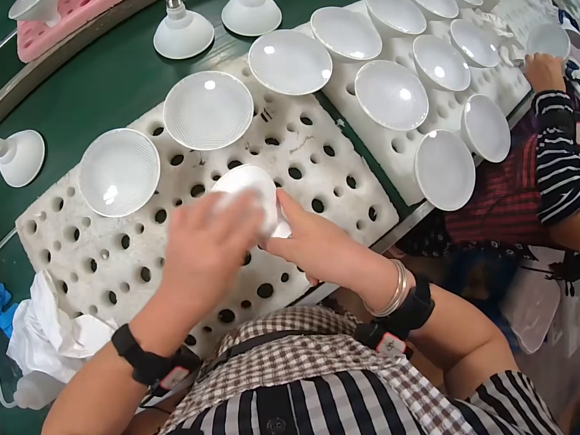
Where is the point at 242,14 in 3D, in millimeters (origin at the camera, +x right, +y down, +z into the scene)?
(-70, -375, 490)

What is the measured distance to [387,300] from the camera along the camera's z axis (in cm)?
29.5

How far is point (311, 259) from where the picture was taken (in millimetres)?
312

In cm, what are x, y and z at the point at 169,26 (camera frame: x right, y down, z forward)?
(-19.7, -34.2, 45.3)

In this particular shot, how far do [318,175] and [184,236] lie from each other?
24.6 cm

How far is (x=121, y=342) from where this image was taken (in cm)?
26.8

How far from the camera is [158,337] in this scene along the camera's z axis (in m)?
0.276

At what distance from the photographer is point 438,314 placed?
0.296 metres

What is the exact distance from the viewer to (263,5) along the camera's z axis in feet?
1.585

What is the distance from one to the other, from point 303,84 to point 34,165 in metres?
0.485

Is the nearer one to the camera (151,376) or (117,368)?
(117,368)

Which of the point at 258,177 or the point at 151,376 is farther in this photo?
the point at 258,177

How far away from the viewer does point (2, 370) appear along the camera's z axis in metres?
0.378

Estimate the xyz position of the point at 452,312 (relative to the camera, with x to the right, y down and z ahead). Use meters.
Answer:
(0.177, 0.096, 0.295)

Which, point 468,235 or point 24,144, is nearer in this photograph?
point 24,144

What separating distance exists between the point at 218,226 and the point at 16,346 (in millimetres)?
501

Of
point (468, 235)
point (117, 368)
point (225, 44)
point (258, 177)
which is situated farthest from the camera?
point (468, 235)

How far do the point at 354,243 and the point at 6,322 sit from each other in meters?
0.633

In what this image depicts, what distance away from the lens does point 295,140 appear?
48.2 centimetres

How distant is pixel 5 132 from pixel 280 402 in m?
0.698

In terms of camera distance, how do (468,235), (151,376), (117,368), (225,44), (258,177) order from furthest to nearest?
(468,235) → (225,44) → (258,177) → (151,376) → (117,368)

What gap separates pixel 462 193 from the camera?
0.422 m

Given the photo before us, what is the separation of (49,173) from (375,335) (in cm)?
59.5
